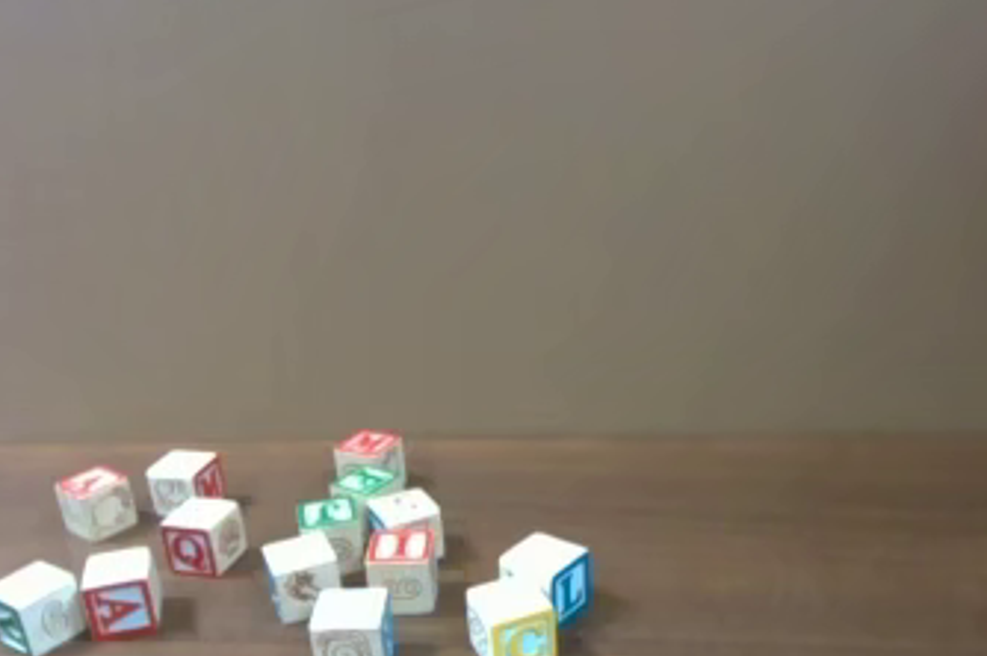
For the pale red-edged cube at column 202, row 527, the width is 4.1 centimeters.
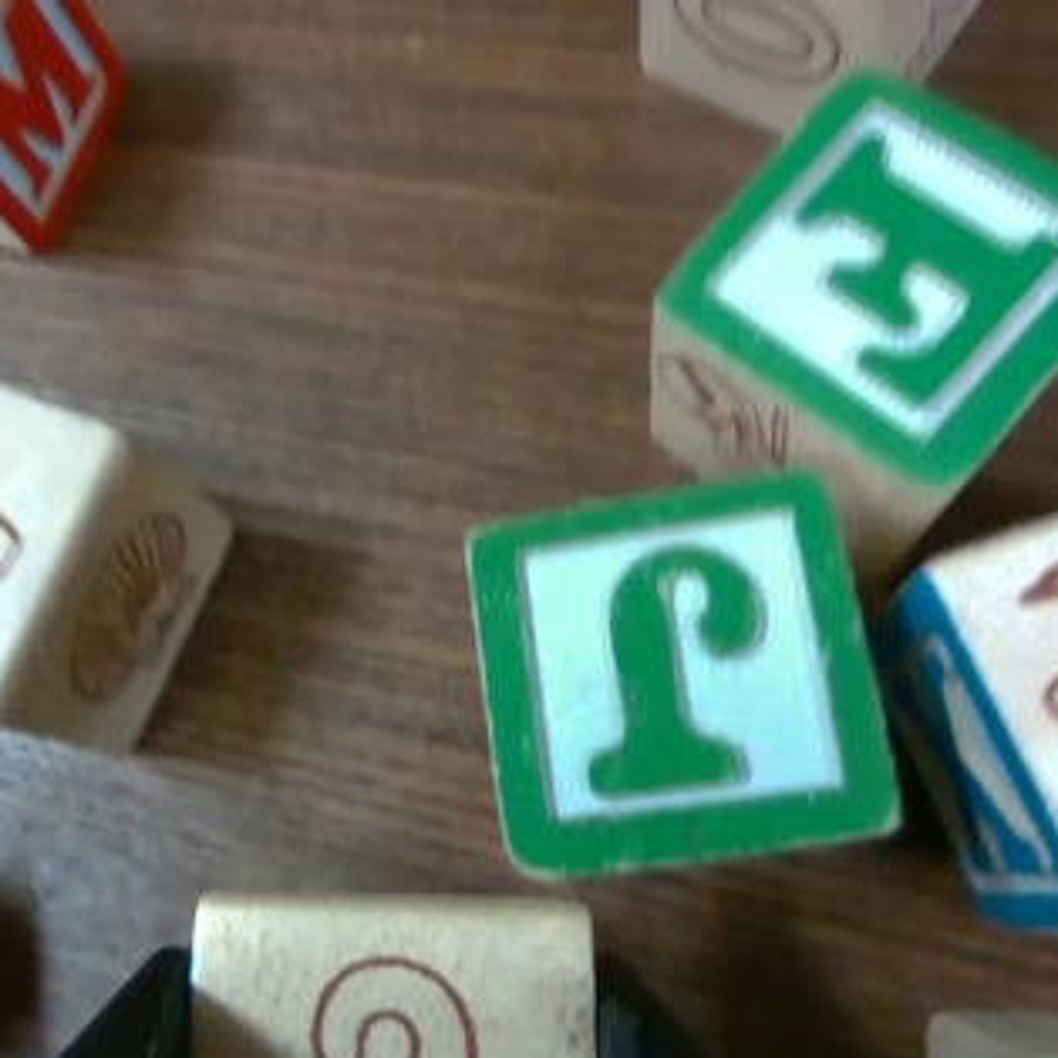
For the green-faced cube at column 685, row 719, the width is 3.0 centimeters.
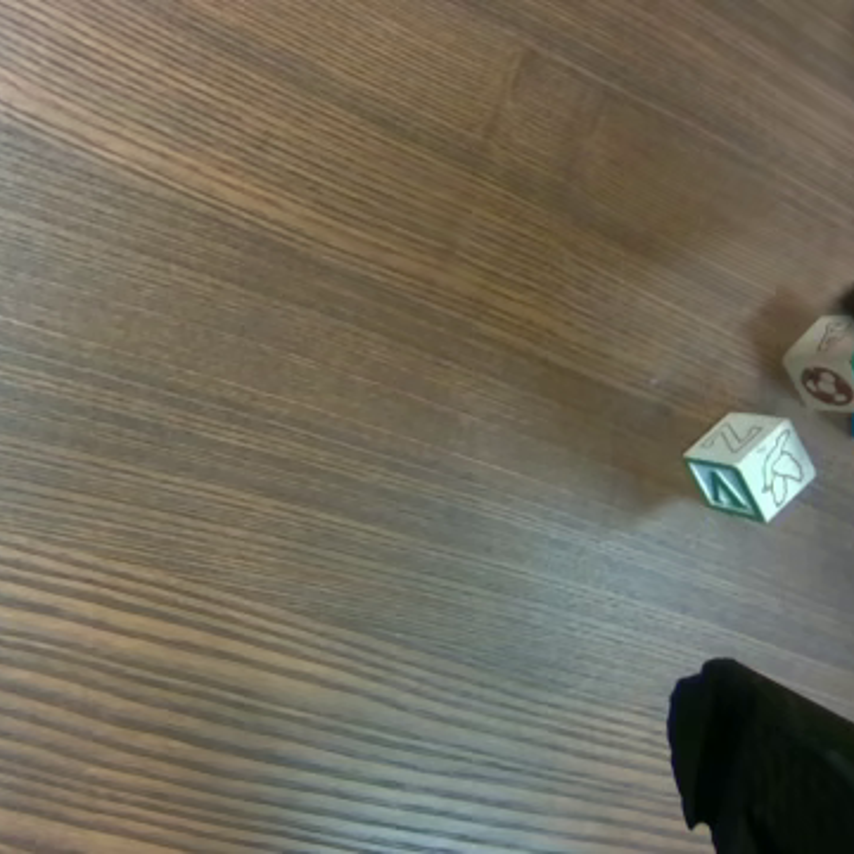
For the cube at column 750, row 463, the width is 4.2 centimeters.
